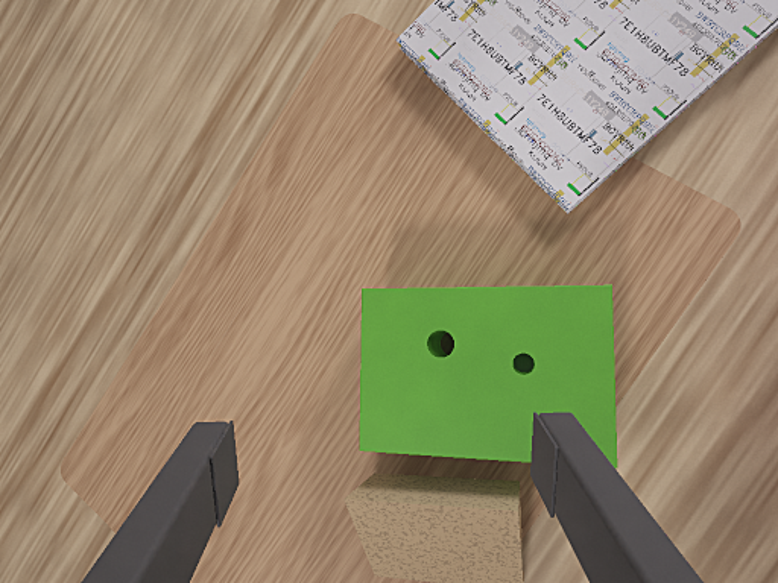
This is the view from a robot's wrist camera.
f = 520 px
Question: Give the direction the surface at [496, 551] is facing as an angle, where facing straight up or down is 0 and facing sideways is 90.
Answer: 42 degrees

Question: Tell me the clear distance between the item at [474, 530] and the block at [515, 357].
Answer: 1.8 cm

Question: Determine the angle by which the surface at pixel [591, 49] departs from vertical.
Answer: 90 degrees

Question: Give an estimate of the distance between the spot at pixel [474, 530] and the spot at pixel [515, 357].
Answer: 8.2 cm

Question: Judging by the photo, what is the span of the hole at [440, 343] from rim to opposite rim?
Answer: 1.3 cm

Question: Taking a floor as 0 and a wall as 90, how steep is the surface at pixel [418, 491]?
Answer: 90 degrees

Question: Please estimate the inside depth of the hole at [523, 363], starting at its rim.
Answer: 1.6 cm

